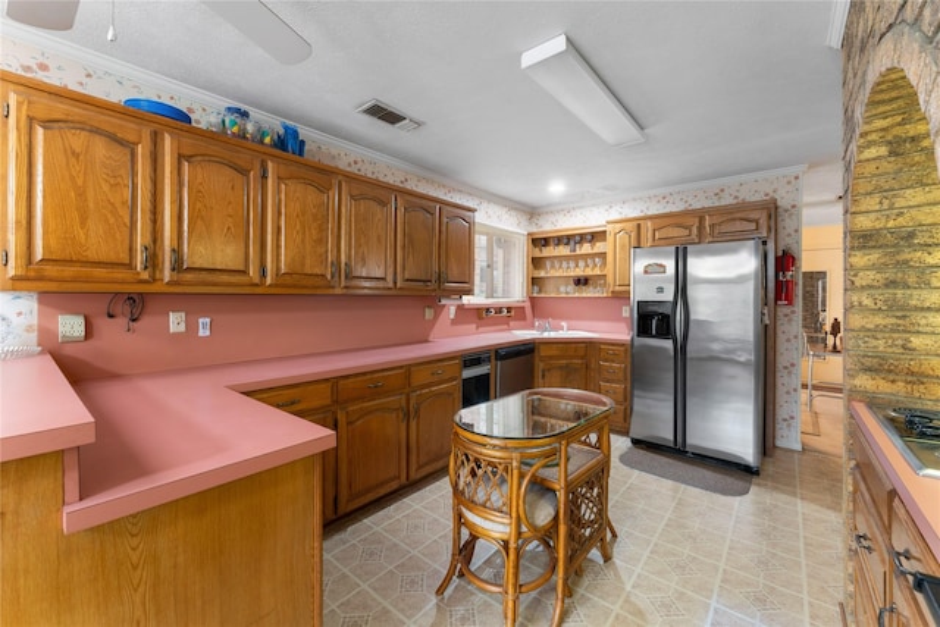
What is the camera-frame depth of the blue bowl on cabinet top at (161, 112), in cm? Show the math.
Opposite edges: (123, 100), (191, 119)
True size across the view ≈ 34.1 cm
Size in pixels = √((191 - 123)² + (119 - 100)²) = 71 px
Focal length ≈ 390 px
Distance = focal length · true size / size in pixels = 390 · 34.1 / 71 = 187.3 cm
